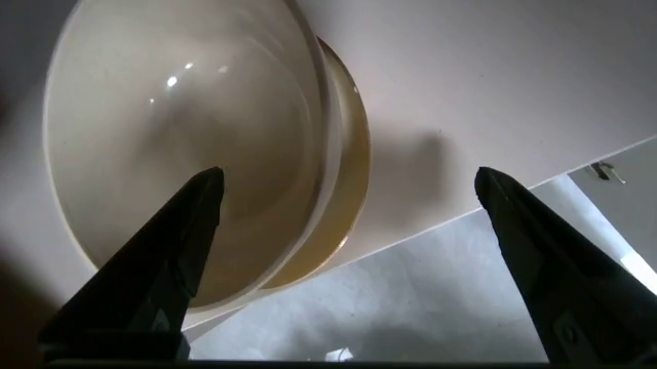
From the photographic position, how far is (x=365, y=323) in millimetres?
623

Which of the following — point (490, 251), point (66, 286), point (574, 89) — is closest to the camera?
point (574, 89)

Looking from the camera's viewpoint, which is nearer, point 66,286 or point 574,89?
point 574,89

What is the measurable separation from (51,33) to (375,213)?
0.311 metres

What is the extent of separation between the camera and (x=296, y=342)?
67.8 centimetres

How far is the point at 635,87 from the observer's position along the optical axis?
0.141 meters

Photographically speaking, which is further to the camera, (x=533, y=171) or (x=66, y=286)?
(x=66, y=286)

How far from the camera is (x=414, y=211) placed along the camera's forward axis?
18.1 cm

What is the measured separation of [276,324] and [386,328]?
0.228m

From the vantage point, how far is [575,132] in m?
0.150

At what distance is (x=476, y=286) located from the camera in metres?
0.551

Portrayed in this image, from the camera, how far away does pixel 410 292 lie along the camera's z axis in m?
0.591

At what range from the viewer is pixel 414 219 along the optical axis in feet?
0.593

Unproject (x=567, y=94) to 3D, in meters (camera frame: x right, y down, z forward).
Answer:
(0.108, -0.041, 0.151)

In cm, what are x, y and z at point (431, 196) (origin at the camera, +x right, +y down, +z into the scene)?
(5.4, 0.6, 17.7)

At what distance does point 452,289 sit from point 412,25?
494 mm

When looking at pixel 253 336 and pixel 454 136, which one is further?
pixel 253 336

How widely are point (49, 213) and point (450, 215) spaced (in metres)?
0.323

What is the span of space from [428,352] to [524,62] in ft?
1.830

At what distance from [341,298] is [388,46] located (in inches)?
21.29

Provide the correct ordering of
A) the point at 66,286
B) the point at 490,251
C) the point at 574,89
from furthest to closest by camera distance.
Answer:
1. the point at 490,251
2. the point at 66,286
3. the point at 574,89

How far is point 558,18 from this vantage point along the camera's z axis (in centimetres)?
15.4

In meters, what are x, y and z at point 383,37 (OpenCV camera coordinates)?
(0.030, -0.081, 0.183)
